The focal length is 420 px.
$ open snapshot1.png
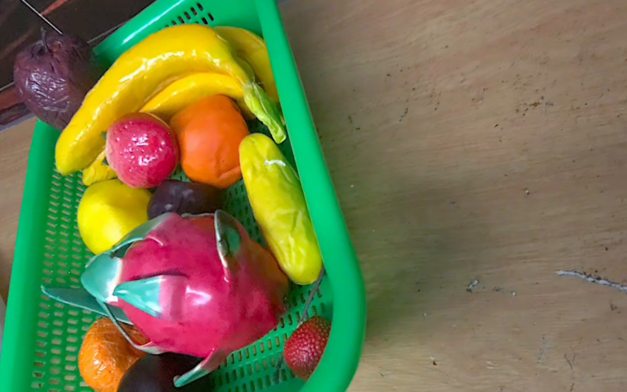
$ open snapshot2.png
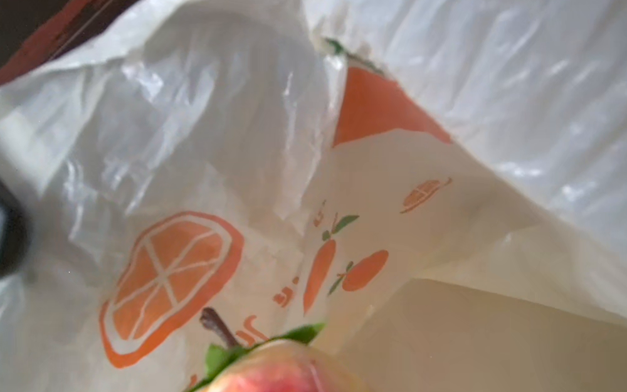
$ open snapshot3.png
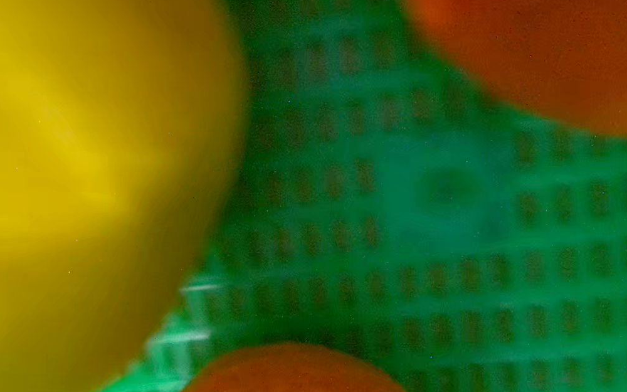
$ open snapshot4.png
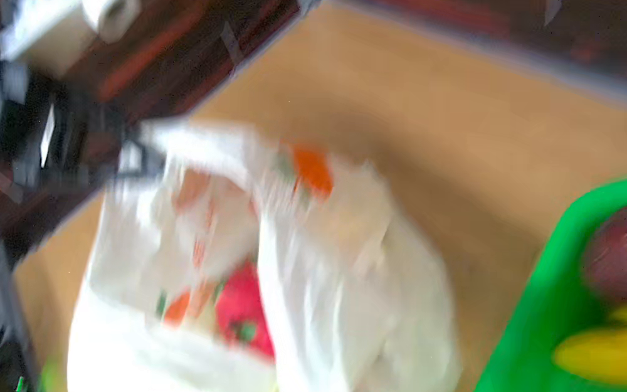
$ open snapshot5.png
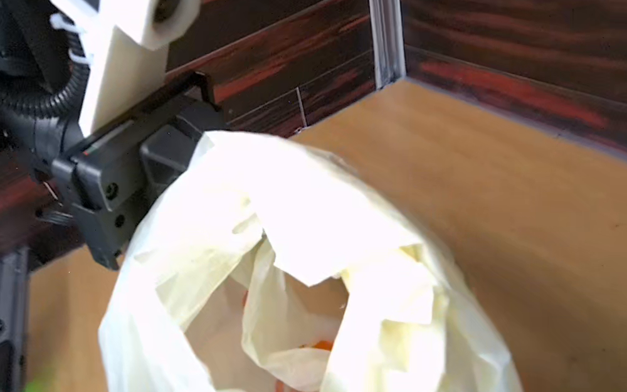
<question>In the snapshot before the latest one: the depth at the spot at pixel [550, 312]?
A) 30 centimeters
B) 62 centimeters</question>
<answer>A</answer>
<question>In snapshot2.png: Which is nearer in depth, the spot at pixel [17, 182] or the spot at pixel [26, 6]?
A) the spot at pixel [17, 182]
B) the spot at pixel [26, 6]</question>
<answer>A</answer>
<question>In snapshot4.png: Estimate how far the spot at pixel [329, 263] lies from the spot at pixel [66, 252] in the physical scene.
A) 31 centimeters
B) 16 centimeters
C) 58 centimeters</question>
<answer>C</answer>
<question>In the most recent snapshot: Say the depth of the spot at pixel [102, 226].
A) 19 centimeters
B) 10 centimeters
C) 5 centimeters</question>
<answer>A</answer>
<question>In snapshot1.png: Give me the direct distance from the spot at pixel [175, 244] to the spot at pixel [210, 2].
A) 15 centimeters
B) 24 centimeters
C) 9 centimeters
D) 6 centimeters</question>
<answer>B</answer>
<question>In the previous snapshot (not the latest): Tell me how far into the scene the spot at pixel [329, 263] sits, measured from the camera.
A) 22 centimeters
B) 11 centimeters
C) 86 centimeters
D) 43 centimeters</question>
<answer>A</answer>
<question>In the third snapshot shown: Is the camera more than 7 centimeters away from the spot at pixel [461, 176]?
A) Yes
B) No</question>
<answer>A</answer>
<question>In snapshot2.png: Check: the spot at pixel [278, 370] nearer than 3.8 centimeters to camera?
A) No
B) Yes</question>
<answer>A</answer>
